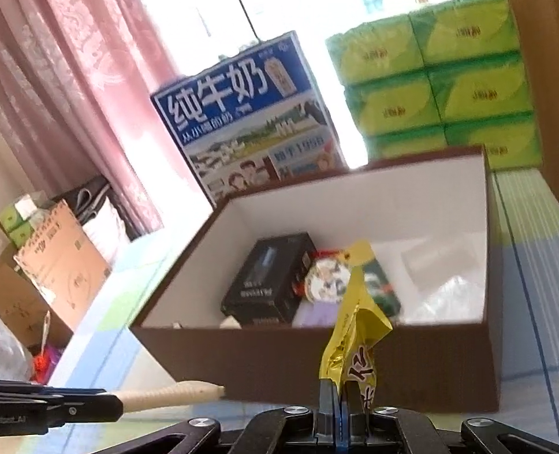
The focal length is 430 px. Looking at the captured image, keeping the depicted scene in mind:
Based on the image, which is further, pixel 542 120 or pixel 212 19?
pixel 212 19

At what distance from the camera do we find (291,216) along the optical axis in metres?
0.56

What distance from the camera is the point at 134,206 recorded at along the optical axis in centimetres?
180.7

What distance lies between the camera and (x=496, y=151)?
542 millimetres

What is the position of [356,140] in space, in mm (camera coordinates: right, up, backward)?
(116, 136, -652)

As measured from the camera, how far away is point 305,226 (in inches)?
22.20

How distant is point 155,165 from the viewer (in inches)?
69.18

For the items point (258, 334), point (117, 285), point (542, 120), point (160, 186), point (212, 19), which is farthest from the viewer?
point (160, 186)

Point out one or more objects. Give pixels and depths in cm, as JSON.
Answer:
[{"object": "yellow snack packet", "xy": [355, 344], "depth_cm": 11.8}]

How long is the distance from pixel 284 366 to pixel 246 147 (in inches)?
14.60

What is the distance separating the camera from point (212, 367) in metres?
0.39

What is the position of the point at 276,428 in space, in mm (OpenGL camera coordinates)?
(-1, -43, -85)

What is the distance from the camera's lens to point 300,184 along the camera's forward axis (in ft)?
1.75

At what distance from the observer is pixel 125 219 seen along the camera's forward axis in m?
1.83

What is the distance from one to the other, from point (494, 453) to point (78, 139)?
190.6 cm

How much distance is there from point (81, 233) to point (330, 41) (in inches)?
50.50

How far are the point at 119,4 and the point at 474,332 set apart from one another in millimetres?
1622

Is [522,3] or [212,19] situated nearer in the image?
[522,3]
